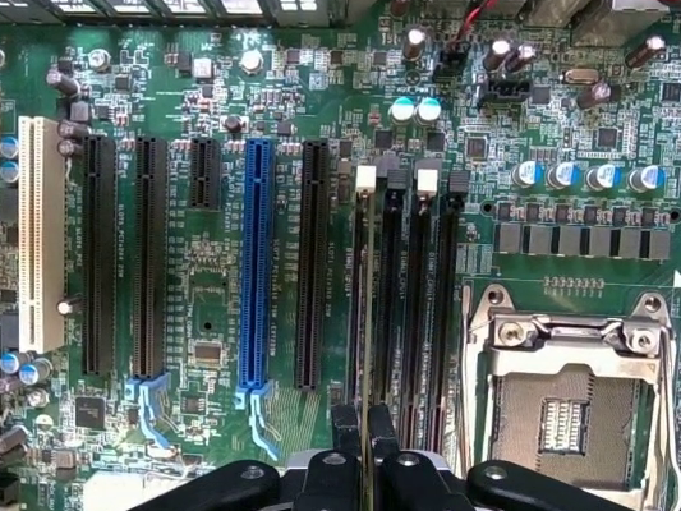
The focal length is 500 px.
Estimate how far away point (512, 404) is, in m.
0.185
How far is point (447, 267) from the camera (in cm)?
18.3
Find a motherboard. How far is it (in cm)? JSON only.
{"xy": [207, 285], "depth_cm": 19.3}
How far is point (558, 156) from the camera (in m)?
0.180
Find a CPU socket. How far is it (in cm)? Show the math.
Pixel: (570, 406)
Opposite edges: (458, 395), (674, 407)
Span in the image = sqrt((674 - 458)**2 + (407 - 395)**2) = 216 px
True span ~ 7.7 cm
Distance = focal length * true span / span in the image = 500 * 7.7 / 216 = 17.8 cm
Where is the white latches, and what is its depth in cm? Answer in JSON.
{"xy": [364, 176], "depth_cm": 16.8}
